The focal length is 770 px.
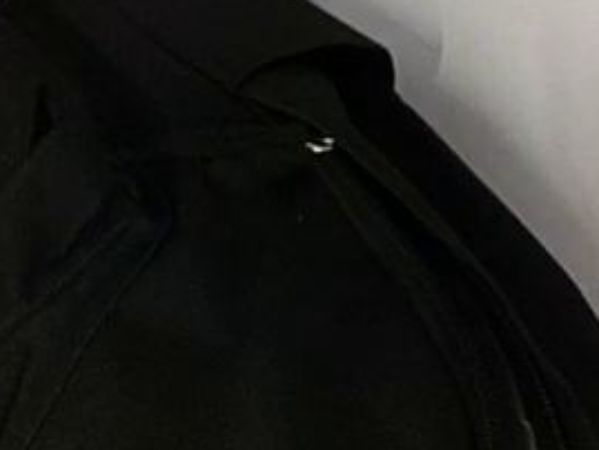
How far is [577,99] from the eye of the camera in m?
0.258

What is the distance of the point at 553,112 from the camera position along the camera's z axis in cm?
26.3

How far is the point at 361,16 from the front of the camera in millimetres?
334

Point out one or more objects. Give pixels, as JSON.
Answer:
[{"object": "bag", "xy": [214, 359]}]

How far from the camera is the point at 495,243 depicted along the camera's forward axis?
0.693ft

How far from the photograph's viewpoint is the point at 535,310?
0.655 feet

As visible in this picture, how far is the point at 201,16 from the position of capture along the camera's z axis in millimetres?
263

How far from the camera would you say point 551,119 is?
0.864 feet

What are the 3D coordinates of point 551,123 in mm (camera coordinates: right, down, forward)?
(90, -35, 263)

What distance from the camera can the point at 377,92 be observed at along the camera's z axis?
24.1cm
